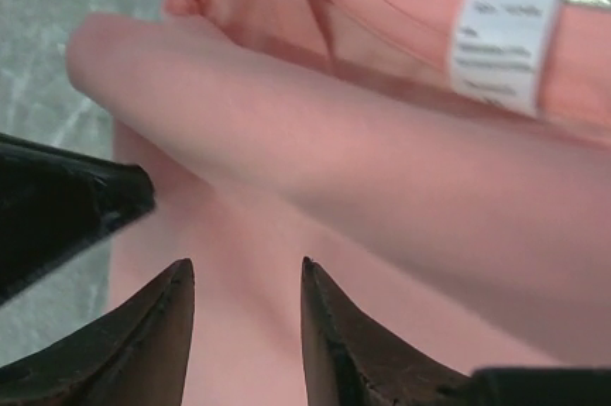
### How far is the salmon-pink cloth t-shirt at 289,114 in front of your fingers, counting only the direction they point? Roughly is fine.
0.03 m in the pointing direction.

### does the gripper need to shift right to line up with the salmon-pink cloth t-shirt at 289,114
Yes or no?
Yes.

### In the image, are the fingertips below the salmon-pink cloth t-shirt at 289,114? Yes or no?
Yes.

